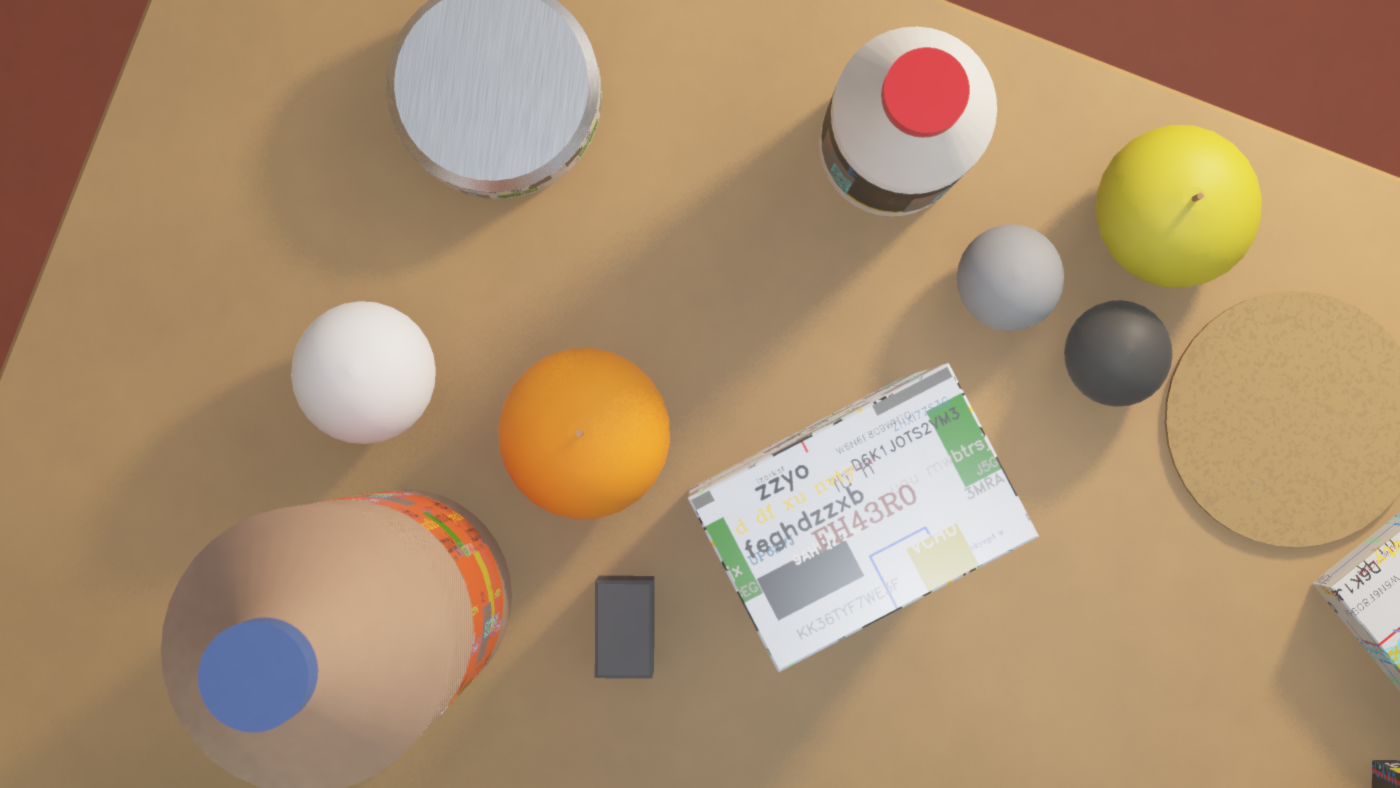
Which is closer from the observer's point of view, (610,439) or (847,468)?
(847,468)

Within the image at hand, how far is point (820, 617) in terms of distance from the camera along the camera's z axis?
0.748 m

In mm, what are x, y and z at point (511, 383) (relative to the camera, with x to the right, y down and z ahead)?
(-77, -4, 922)

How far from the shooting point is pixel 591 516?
881 millimetres

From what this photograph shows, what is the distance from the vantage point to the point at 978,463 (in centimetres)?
74.9

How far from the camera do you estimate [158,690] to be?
920mm

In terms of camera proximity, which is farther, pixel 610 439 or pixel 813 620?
pixel 610 439

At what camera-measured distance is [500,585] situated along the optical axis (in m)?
0.874

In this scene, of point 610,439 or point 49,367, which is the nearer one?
point 610,439

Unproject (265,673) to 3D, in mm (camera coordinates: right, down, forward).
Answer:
(-118, 76, 609)

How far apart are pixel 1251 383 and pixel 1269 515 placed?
5.4cm

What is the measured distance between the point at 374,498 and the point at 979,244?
0.264 m

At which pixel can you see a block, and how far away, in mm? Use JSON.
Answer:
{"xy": [624, 627], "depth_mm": 886}

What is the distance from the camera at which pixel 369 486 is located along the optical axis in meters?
0.921

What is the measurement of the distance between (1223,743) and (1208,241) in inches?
8.24

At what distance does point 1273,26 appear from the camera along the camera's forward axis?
1809 mm

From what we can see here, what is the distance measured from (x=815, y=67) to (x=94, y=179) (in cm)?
30.0

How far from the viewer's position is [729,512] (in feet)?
2.455
